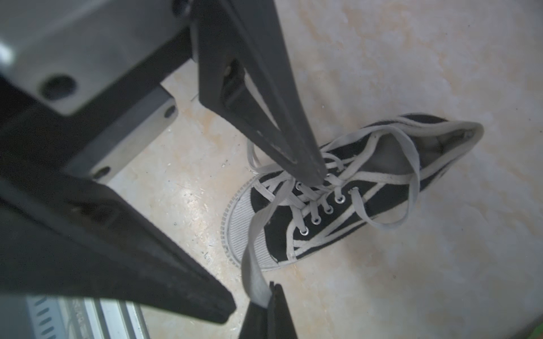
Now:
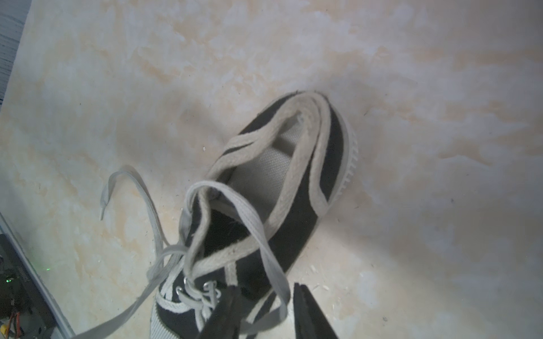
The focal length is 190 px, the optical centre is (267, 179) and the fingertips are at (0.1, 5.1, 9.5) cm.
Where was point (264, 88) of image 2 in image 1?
[388, 98]
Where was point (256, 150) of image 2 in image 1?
[426, 133]
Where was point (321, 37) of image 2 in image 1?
[440, 96]
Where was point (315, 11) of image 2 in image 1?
[443, 78]
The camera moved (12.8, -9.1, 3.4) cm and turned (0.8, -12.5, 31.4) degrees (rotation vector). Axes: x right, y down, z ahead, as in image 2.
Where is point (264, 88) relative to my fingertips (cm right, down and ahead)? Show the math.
In image 1: (388, 98)
Lens distortion: small
With the camera's turn undone = (388, 98) rotated by (-0.8, 12.5, -31.4) degrees = (379, 19)
Parallax in x = 379 - 264 = 115 px
Pixels from centre = 379 - 267 = 112 px
Depth = (focal length * move right - pixels from centre * move ahead) / parallax = (190 * 12.8 - 112 * 3.4) / 115 = (2432 - 380.8) / 115 = 2051.2 / 115 = 17.8 cm
Right of the camera ~ -0.3 cm
Down from the camera ~ -8.0 cm
Offset = (right, down, depth) - fingertips = (-0.3, -8.0, 17.8) - (0.1, 5.1, 9.5) = (-0.4, -13.1, 8.3) cm
Between the fingers? no
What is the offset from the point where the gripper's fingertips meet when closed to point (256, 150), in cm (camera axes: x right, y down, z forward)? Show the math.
In image 1: (426, 133)
Lens distortion: small
With the camera's turn undone = (426, 133) rotated by (-0.8, 12.5, -31.4) degrees = (447, 21)
Parallax in x = 447 - 256 = 191 px
Pixels from centre = 447 - 267 = 180 px
Depth = (focal length * move right - pixels from centre * move ahead) / parallax = (190 * 12.8 - 180 * 3.4) / 191 = (2432 - 612) / 191 = 1820 / 191 = 9.5 cm
Right of the camera = (x - centre x) * depth / focal length = (256 - 267) * 9.5 / 190 = -0.6 cm
Down from the camera = (y - centre y) * depth / focal length = (150 - 179) * 9.5 / 190 = -1.4 cm
Offset = (right, down, depth) - fingertips = (-0.6, -1.4, 9.5) - (0.1, 5.1, 9.5) = (-0.7, -6.5, 0.0) cm
Between the fingers? no
